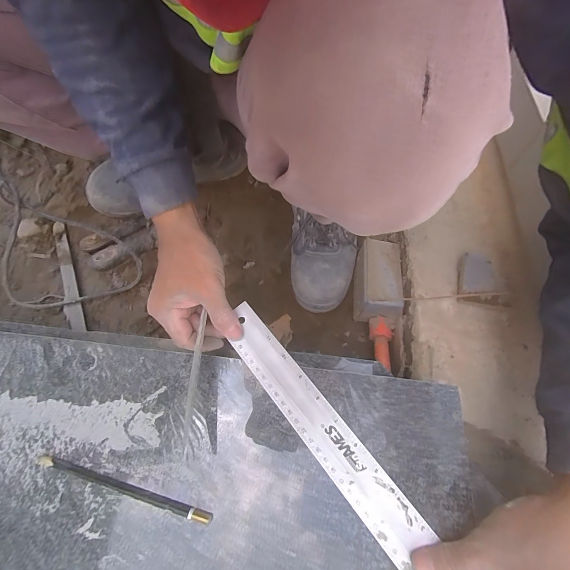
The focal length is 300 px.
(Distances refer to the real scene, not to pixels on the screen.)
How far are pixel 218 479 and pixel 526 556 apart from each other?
225 millimetres

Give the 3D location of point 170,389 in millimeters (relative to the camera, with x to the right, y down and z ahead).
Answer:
(-112, 102, 292)

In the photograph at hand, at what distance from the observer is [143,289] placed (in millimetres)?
503

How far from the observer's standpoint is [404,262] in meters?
0.457

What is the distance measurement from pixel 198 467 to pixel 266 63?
29.8 centimetres

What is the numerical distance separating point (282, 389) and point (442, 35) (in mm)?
268

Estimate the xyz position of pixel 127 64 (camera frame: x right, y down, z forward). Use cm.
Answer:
(-12.5, -17.6, 23.7)

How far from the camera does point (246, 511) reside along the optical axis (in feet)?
0.817

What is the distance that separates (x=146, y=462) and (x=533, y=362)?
0.447 metres

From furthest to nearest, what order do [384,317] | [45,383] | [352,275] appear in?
[352,275]
[384,317]
[45,383]

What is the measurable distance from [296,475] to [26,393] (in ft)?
0.893

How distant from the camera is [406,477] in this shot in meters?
0.259

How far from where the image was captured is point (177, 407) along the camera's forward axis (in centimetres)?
28.5

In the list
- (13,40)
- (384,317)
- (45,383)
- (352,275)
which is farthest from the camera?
(352,275)

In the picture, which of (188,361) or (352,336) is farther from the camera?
(352,336)

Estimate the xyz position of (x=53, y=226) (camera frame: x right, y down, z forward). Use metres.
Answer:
(-0.430, -0.108, 0.553)

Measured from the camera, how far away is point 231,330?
0.302m

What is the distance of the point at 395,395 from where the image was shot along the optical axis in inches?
11.34

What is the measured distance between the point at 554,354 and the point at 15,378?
496 mm

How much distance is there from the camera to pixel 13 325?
0.364 m

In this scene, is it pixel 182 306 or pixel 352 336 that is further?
pixel 352 336

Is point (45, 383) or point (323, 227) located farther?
point (323, 227)

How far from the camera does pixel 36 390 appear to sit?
0.962 ft
